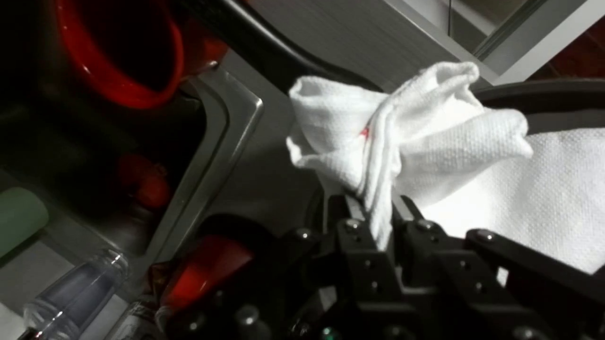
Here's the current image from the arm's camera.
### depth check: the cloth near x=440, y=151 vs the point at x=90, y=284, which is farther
point at x=90, y=284

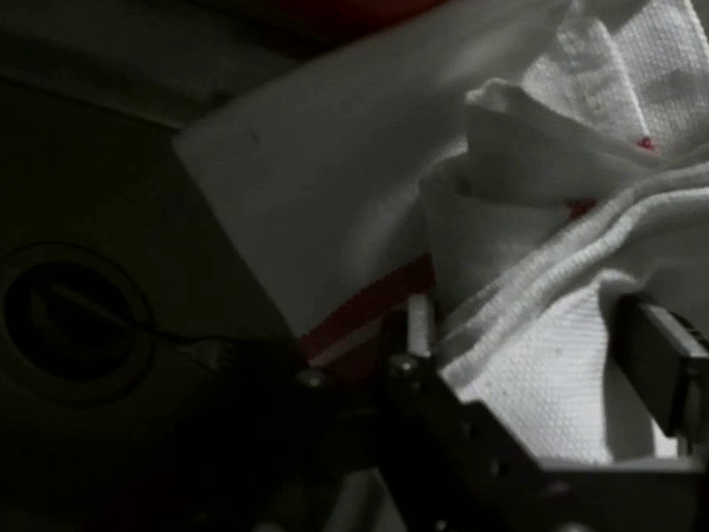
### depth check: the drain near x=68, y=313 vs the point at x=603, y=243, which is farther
drain near x=68, y=313

